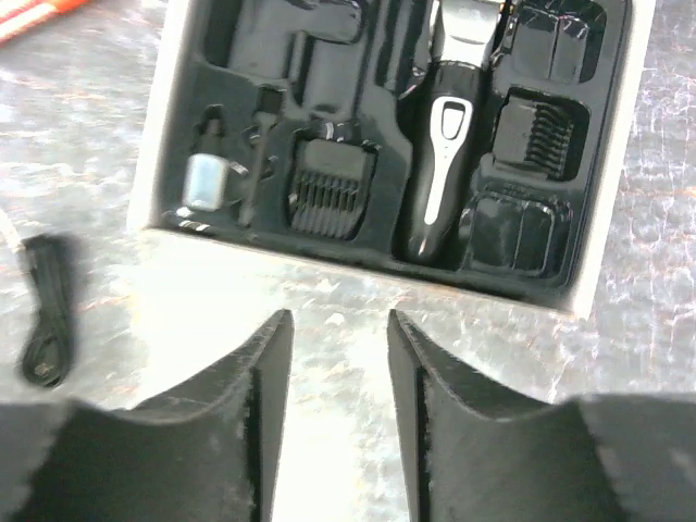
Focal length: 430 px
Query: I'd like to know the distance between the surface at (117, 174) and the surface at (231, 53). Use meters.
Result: 0.117
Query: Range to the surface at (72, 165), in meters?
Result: 0.300
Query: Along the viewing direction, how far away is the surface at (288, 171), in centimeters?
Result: 25.3
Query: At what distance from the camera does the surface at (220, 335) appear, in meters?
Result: 0.305
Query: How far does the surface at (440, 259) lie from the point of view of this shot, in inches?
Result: 10.4
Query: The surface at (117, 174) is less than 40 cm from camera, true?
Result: Yep.
